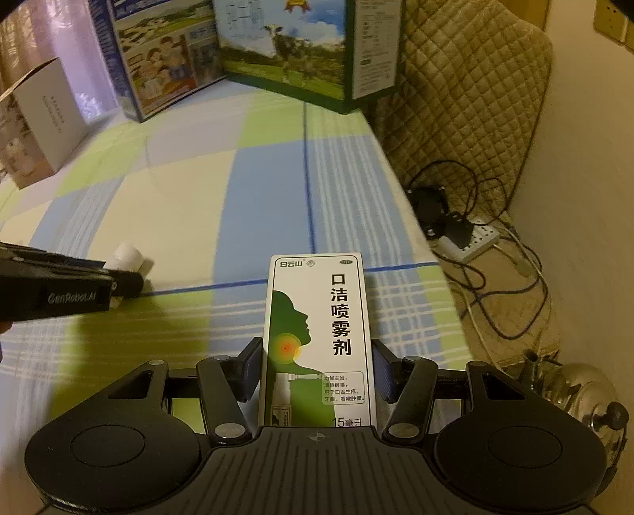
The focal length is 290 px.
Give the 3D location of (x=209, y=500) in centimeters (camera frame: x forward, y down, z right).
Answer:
(3.7, 3.8, -1.8)

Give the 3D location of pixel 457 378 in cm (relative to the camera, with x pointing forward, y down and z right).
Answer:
(8.4, 3.4, 4.5)

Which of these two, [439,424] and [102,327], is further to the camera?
[102,327]

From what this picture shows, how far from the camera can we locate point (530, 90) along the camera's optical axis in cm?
40.5

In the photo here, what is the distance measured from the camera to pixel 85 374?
16.2 centimetres

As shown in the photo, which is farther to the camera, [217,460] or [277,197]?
[277,197]

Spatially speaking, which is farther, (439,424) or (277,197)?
(277,197)

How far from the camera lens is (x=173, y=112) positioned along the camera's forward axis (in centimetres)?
37.0

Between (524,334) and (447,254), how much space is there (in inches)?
9.30

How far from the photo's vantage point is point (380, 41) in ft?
0.888

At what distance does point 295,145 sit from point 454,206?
47.4cm

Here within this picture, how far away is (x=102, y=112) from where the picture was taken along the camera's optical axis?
432 millimetres

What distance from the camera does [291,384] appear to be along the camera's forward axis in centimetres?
11.5

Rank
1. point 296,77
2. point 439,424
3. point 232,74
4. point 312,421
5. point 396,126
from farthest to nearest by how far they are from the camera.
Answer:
point 396,126 → point 232,74 → point 296,77 → point 439,424 → point 312,421

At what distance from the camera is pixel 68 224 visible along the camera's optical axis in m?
0.248

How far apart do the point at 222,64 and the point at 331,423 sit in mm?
542

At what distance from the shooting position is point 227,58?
1.248ft

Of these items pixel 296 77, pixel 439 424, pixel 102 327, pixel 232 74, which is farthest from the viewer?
pixel 232 74

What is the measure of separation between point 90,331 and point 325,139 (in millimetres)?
289

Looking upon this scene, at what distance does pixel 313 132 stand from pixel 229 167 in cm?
10.1

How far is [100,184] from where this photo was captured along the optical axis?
0.282 m

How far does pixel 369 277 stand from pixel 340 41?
0.254 m

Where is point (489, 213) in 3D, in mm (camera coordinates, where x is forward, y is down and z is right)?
(626, -146, 419)
